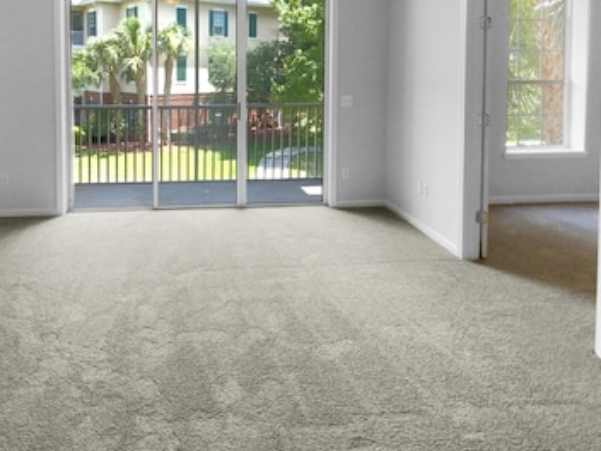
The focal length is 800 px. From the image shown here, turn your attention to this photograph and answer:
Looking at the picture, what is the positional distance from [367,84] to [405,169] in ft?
3.24

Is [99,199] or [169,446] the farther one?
[99,199]

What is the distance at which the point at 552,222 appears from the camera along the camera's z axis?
721 cm

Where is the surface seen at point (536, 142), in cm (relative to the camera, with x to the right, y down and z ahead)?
(248, -87, 853)

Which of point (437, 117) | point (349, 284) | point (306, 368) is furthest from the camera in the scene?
point (437, 117)

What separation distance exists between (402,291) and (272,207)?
120 inches

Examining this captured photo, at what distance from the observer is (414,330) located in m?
4.13

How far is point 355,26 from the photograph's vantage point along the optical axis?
7480mm

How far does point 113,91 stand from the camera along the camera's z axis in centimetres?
760

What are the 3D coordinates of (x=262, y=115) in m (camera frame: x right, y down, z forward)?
(-0.37, -1.07, 7.76)

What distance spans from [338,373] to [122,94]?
16.0ft

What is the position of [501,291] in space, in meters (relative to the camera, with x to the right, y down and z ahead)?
(1.21, 0.40, 4.91)

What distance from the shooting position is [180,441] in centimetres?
284

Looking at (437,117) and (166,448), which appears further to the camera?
(437,117)

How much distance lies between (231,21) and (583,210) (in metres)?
3.81

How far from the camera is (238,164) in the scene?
7776 millimetres

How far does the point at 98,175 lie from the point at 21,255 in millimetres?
2356

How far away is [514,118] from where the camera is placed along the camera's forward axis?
846 cm

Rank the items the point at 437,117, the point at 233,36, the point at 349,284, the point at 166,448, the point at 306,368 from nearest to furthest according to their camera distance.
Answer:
the point at 166,448, the point at 306,368, the point at 349,284, the point at 437,117, the point at 233,36

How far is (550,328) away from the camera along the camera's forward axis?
13.7 feet

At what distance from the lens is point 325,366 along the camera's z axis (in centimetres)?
361

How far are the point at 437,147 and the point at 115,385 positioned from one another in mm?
3687

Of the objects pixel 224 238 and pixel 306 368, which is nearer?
pixel 306 368
